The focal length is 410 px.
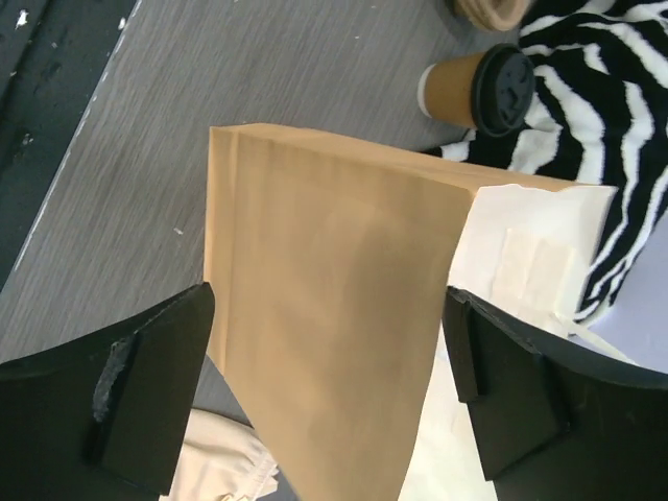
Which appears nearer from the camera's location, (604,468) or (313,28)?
(604,468)

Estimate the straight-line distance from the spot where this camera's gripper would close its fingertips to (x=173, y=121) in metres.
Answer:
0.25

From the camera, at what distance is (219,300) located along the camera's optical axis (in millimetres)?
329

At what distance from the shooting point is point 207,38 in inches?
12.57

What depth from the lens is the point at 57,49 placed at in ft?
0.90

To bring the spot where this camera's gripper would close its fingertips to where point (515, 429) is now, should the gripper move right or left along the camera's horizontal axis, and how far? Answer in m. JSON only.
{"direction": "right", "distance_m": 0.045}

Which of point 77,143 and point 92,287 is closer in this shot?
point 77,143

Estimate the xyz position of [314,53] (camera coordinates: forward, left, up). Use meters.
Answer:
(0.376, 0.019, 0.182)

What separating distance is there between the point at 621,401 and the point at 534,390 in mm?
27

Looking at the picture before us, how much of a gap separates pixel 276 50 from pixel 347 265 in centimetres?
25.2

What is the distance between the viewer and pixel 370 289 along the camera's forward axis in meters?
0.18

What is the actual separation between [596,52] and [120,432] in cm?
58.4

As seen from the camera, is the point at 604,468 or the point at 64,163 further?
the point at 64,163

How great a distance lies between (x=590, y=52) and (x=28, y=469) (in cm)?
59.5

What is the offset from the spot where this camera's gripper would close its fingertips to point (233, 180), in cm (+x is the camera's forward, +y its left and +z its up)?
(15.3, 7.3, 7.0)

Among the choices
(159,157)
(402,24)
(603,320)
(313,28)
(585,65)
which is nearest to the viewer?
(159,157)

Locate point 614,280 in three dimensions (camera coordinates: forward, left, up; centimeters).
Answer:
(57.0, -39.2, -4.2)

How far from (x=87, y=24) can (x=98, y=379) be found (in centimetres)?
29.7

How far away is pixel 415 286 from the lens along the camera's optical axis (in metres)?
0.16

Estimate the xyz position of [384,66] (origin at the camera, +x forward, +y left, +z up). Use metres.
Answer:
(0.427, -0.051, 0.193)

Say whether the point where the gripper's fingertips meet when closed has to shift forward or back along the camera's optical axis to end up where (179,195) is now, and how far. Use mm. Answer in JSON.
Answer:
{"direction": "forward", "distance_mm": 194}

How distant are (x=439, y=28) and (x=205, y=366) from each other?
44.4cm

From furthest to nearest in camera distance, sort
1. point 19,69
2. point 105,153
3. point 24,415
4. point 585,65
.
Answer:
point 585,65 → point 105,153 → point 19,69 → point 24,415

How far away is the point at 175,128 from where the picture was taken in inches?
12.85

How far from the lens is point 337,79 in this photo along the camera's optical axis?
399 mm

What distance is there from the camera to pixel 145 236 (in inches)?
13.29

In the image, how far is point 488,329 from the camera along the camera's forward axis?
112 millimetres
